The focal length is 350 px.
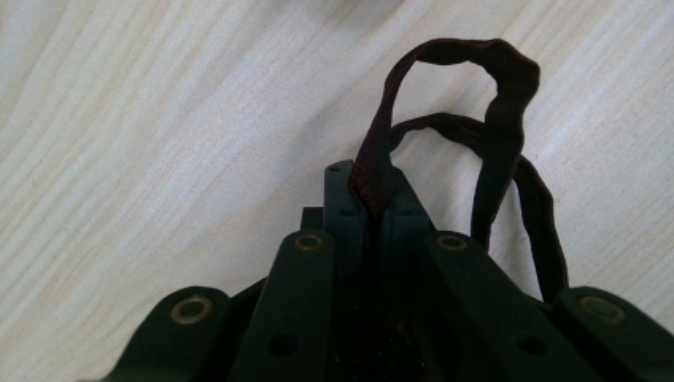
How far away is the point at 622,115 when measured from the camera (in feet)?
0.343

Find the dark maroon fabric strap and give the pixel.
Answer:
(491, 102)

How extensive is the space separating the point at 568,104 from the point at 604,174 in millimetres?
24

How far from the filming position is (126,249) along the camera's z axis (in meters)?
0.121

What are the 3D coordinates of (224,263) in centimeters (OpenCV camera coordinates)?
(-3.8, 2.5, 11.8)

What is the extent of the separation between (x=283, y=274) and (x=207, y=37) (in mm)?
90

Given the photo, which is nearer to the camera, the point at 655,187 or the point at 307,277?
the point at 307,277

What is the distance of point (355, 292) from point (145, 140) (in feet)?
0.291

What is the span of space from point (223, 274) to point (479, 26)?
0.380ft

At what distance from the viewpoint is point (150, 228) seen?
120mm

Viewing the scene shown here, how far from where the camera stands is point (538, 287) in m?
0.109

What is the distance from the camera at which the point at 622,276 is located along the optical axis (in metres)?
0.106

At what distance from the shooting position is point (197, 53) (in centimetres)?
11.6

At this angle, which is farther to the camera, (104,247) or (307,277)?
(104,247)

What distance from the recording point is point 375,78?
11.1 cm

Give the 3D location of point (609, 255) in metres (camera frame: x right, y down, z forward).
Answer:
(0.085, 0.020, 0.106)

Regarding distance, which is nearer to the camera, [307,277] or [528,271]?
[307,277]

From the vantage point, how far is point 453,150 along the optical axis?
0.109 m
